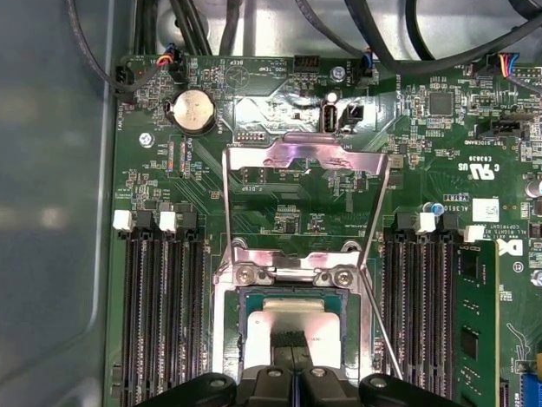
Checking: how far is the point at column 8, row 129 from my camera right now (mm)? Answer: 105 mm.
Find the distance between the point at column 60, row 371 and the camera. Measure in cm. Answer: 13.4 cm.
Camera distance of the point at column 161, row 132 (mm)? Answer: 172 mm.
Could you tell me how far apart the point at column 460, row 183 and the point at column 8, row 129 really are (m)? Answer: 0.188 m.
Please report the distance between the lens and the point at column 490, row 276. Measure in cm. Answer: 13.8 cm.
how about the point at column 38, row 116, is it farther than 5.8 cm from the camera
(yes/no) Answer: Yes.
